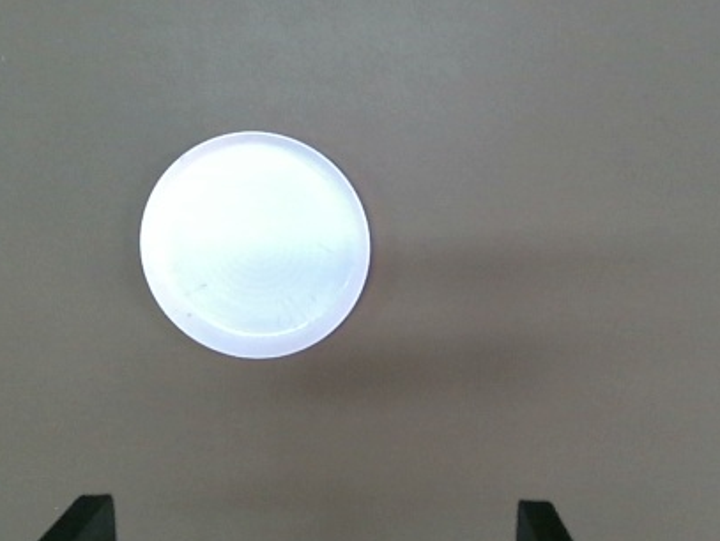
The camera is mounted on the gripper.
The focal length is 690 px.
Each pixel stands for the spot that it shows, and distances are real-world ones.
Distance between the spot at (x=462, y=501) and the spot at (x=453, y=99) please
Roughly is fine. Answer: 34 cm.
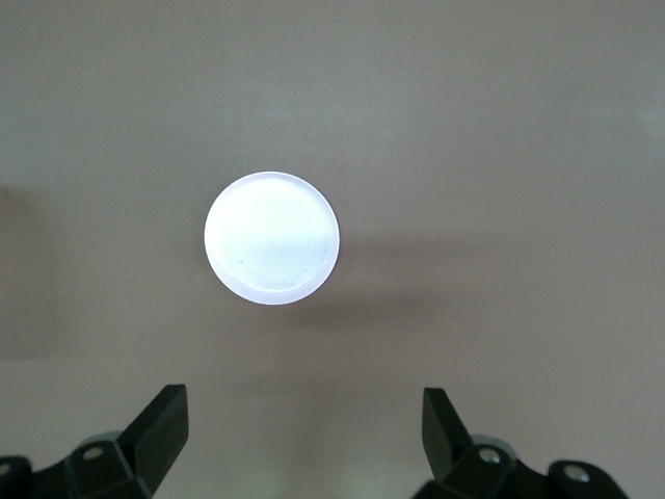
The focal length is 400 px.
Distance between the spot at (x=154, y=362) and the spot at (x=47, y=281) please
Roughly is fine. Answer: 19 cm.
